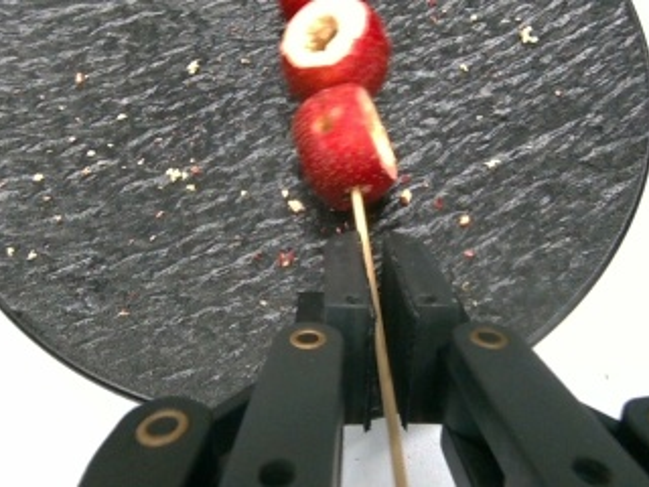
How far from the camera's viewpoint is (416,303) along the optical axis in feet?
0.24

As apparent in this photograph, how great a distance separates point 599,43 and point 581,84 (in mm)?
15

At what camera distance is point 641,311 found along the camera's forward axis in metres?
0.13

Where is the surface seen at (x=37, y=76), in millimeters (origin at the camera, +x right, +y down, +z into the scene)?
(-88, -51, 134)

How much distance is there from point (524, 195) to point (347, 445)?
0.08 metres

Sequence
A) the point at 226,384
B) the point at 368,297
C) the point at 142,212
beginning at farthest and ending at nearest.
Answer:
1. the point at 142,212
2. the point at 226,384
3. the point at 368,297

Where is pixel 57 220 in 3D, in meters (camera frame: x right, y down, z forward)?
(-0.073, -0.006, 0.119)

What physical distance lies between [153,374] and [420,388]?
6.3 cm

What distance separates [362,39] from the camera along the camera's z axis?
108 mm

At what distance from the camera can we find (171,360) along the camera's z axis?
4.15 inches

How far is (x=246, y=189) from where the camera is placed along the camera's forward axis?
0.13m

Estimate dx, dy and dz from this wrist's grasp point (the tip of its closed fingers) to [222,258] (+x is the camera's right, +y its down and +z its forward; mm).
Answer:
(-38, -3, 8)

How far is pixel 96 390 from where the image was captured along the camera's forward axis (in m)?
0.12

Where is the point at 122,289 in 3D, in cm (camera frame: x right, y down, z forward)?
(-5.2, 1.2, 11.4)

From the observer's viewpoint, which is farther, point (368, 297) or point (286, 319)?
point (286, 319)

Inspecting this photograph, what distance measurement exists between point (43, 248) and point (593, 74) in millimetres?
164

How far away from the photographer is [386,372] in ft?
0.28

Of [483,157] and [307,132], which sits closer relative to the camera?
[307,132]

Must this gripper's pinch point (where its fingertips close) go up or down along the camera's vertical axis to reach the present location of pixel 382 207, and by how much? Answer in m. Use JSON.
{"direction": "up", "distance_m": 0.018}

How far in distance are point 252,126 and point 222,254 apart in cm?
4.3

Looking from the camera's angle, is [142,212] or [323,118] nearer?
[323,118]

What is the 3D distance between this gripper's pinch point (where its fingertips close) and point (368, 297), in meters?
0.03

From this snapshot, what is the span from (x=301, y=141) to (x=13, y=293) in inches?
3.16

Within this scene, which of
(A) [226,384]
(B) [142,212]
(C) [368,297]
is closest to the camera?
(C) [368,297]

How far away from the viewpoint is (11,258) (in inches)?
4.40

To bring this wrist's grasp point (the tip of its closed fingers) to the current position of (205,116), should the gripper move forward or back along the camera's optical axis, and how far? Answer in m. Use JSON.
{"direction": "forward", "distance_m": 0.024}

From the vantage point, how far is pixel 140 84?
140 mm
